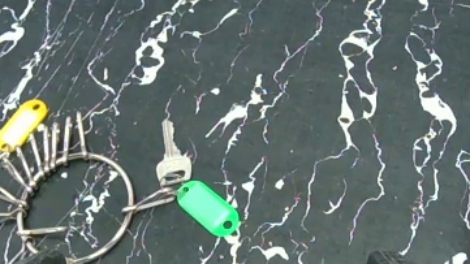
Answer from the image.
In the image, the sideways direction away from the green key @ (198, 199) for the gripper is right.
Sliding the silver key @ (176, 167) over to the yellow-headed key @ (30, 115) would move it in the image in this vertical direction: up.
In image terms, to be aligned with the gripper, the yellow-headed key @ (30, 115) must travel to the right.
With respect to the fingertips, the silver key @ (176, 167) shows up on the left side of the frame.
